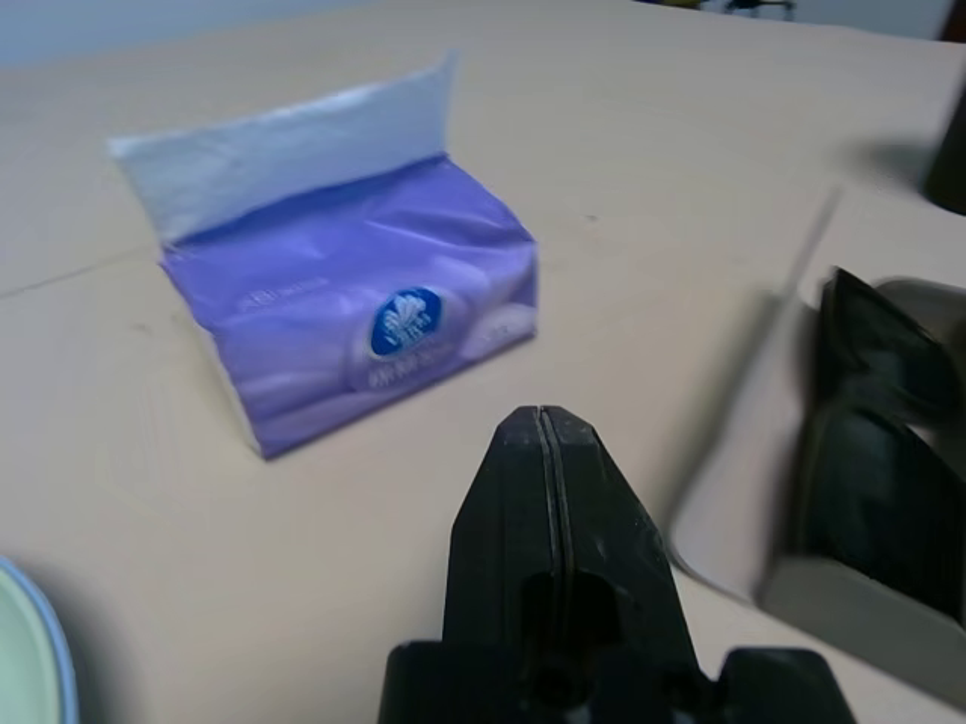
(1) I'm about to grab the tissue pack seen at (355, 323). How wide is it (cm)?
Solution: It measures about 11.0 cm.
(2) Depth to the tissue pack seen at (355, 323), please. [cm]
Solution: Roughly 18.9 cm from the viewpoint.
